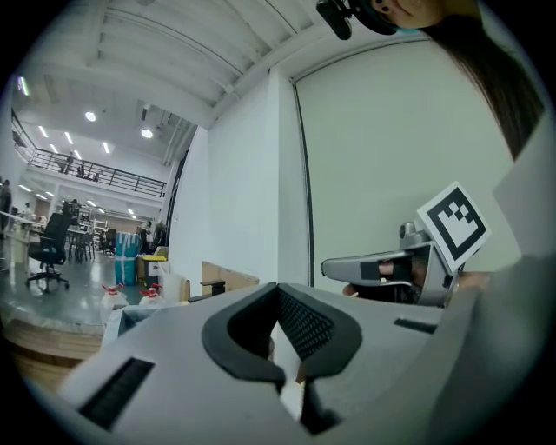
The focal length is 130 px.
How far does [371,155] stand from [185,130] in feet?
19.443

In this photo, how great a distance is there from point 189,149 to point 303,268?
10.739 ft

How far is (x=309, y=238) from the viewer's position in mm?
629

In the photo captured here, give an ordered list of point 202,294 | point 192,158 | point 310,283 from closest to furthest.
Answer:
point 310,283
point 202,294
point 192,158

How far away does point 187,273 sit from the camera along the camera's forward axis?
1.111 m

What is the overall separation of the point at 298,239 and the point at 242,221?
27.9 cm

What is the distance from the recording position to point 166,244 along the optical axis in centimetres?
343.0

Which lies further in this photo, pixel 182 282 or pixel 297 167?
pixel 182 282

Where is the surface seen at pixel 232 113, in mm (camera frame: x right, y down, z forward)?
(-489, -1176, 1162)

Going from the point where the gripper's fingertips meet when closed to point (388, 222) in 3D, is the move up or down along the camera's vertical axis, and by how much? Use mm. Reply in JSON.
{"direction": "up", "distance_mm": 46}

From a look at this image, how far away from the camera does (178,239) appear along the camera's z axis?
1501 mm

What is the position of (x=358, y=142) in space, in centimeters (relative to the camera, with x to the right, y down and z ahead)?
(41.3, -39.3, 54.4)

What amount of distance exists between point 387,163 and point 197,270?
1.397m

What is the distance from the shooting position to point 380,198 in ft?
1.505

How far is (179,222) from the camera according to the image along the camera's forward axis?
5.286 ft

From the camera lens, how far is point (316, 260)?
1.933 feet

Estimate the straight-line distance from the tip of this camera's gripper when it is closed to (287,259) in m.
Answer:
0.393

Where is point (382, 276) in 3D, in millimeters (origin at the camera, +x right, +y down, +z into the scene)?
(116, 62, 114)

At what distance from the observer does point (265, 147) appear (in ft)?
1.962

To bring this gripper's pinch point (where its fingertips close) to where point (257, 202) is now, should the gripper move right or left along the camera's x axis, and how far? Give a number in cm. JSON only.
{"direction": "left", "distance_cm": 9.5}

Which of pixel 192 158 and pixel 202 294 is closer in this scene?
pixel 202 294

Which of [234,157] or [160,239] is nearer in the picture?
[234,157]

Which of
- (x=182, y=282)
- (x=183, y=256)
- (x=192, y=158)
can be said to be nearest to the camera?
(x=182, y=282)

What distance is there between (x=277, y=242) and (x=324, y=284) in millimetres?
318

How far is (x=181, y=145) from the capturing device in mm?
4182

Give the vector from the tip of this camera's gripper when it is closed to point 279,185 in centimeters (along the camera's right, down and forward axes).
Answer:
(0.1, -19.0, 39.3)

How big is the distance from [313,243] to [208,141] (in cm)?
175.4
